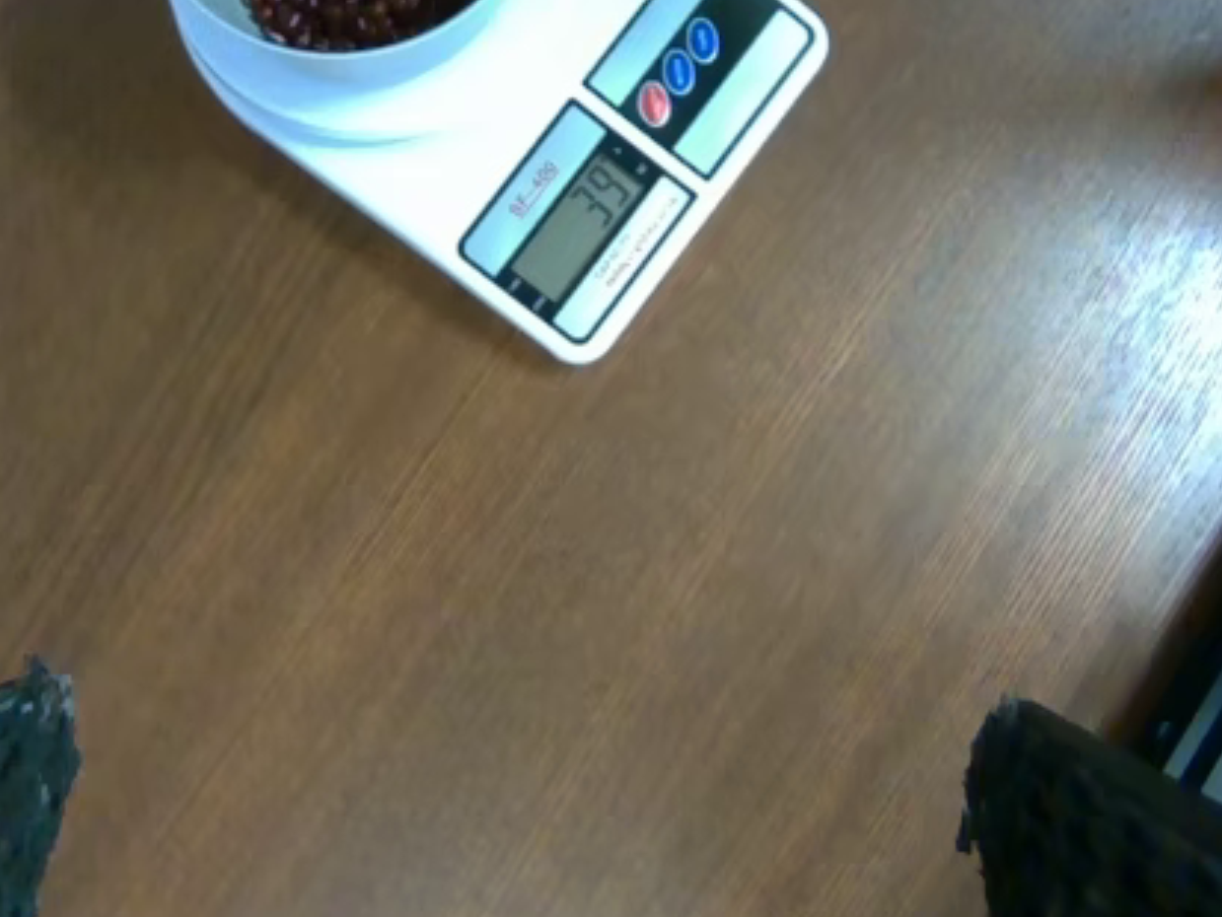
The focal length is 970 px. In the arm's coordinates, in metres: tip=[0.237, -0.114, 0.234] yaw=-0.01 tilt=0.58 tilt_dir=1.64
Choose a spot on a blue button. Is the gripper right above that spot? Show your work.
Blue button: at (702, 36)
Where the gripper would land: (568, 584)
Offset right in the picture ≈ 0.046 m
Offset up in the picture ≈ 0.191 m
Picture right, in the arm's axes = (cos(yaw), sin(yaw)) = (cos(-0.01), sin(-0.01)) = (1.000, -0.010)
Picture up, in the arm's axes = (-sin(yaw), cos(yaw)) = (0.010, 1.000)
Move = offset right * picture right + offset up * picture up = 0.046 * (1.000, -0.010) + 0.191 * (0.010, 1.000) = (0.048, 0.191) m
New position = tip + move = (0.237, -0.114) + (0.048, 0.191) = (0.285, 0.077) m
Distance to move = sqrt(0.048^2 + 0.191^2) = 0.197 m
Lined up (within 0.02 m)? 0.197 >= 0.02, so no
